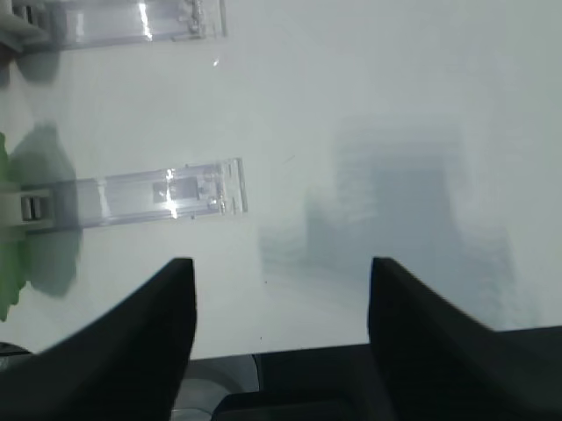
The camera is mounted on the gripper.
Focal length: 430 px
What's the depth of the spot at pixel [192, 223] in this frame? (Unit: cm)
Its depth is about 29.4 cm.
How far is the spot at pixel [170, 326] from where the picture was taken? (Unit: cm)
Approximately 9.5 cm.
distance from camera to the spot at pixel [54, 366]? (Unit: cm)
About 6.7 cm from the camera.
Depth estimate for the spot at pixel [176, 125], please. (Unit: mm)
Roughly 296 mm.
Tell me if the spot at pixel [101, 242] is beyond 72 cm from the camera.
No
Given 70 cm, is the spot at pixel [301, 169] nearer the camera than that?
Yes
